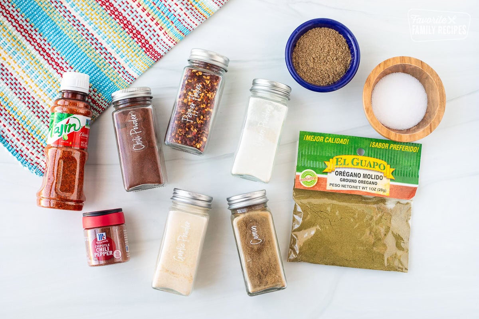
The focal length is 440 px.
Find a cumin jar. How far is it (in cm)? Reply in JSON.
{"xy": [256, 243], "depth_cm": 46.4}
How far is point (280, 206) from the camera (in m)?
0.512
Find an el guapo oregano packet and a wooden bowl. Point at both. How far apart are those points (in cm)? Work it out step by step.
El guapo oregano packet: at (353, 201), depth ≈ 50.4 cm
Wooden bowl: at (428, 85), depth ≈ 48.0 cm
Offset in the image plane ≈ 15.0 cm
Depth offset = 50.4 - 48.0 = 2.4 cm
Total distance = sqrt(offset in the image plane^2 + depth offset^2) = sqrt(15.0^2 + 2.4^2) = 15.2 cm
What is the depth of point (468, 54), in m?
0.518
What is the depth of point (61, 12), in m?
0.486
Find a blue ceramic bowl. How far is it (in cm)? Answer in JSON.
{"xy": [343, 33], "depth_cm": 48.4}
